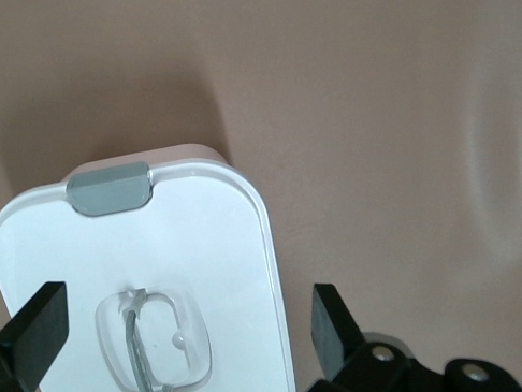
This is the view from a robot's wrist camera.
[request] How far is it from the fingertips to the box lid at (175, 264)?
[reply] Approximately 0.190m.
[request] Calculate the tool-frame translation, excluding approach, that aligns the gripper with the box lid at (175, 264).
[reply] 0.024m to the left, then 0.051m down.
